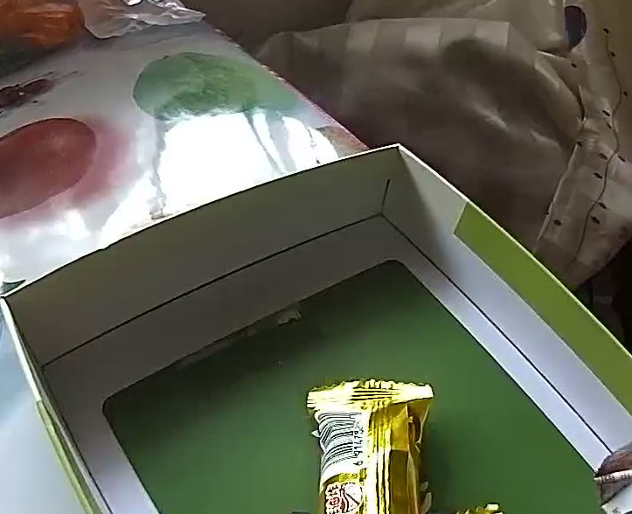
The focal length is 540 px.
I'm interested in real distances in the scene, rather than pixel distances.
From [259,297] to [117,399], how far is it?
0.06m

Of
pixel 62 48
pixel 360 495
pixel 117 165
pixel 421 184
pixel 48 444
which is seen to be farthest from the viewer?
pixel 62 48

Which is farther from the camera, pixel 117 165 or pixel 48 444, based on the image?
pixel 117 165

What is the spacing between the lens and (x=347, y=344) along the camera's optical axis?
0.569ft

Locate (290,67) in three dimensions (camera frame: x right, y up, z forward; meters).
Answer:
(-0.028, 0.196, 0.530)

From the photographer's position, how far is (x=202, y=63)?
320mm

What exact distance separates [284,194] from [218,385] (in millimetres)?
66

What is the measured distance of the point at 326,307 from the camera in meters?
0.18

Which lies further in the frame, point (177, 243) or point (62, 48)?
point (62, 48)

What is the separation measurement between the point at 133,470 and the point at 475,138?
430 millimetres

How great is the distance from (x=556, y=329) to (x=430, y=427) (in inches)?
2.11

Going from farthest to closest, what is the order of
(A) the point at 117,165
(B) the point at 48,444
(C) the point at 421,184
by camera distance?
(A) the point at 117,165 > (C) the point at 421,184 > (B) the point at 48,444

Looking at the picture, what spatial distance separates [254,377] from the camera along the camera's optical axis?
16.1 centimetres

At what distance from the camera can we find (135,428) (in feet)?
0.47

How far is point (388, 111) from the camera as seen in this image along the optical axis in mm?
487

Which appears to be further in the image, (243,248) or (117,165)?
(117,165)

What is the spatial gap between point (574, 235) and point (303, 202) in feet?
1.21

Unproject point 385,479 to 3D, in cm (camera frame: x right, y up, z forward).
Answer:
(1.5, -4.7, 10.6)

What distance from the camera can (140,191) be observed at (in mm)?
225

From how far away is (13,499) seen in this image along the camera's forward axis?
126mm

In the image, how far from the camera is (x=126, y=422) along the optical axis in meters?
0.15

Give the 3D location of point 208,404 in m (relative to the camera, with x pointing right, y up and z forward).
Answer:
(-0.032, -0.042, 0.153)

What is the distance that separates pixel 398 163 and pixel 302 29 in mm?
431
